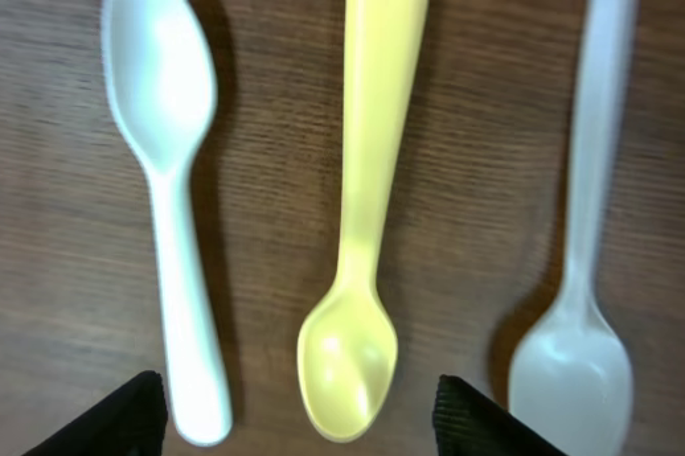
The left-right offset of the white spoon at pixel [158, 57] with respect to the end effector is 1.6 inches left.
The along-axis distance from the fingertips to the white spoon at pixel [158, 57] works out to 2.5 inches.
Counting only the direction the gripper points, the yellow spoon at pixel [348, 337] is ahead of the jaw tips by 1.6 inches.
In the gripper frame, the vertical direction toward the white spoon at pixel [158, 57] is up.
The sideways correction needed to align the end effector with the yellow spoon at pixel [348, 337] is 0.6 inches right.
